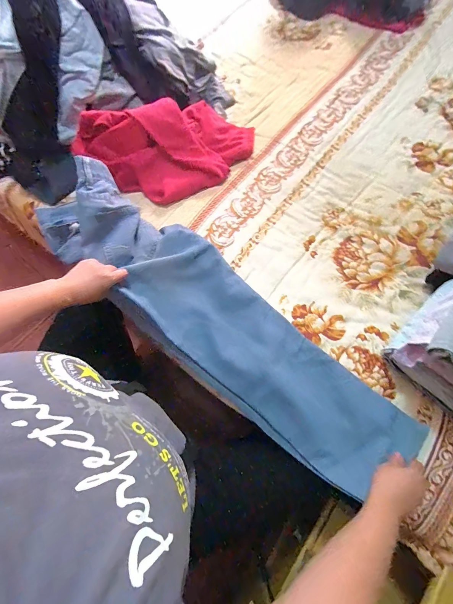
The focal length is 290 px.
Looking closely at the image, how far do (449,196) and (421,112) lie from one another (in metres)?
0.315

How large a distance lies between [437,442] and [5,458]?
2.034 feet

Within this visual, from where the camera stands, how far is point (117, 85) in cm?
72.1

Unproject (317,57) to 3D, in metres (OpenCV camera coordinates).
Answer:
(0.298, -0.803, 0.951)

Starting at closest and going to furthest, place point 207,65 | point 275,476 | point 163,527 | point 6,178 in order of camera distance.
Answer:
point 163,527
point 275,476
point 6,178
point 207,65

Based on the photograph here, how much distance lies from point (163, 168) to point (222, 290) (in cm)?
37.1

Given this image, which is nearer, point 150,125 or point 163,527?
point 163,527

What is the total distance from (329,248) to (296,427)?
1.356 ft

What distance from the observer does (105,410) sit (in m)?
0.290

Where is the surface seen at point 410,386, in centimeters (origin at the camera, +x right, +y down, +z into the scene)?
(35.3, 16.2, 55.5)

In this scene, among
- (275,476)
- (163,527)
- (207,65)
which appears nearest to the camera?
(163,527)

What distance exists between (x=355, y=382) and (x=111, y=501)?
1.530ft

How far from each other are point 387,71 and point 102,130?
882mm

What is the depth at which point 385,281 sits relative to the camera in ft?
2.154

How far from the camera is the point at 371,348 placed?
1.918 feet

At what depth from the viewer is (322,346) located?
0.596 metres

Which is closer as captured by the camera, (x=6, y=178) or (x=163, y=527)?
(x=163, y=527)

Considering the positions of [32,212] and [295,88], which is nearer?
[32,212]

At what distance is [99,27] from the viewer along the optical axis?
27.56 inches

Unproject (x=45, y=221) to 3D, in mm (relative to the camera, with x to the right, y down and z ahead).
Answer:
(-419, -186, 670)

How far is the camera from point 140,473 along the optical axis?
261mm

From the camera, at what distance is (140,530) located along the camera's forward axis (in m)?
0.226

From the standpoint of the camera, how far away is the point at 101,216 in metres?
0.589
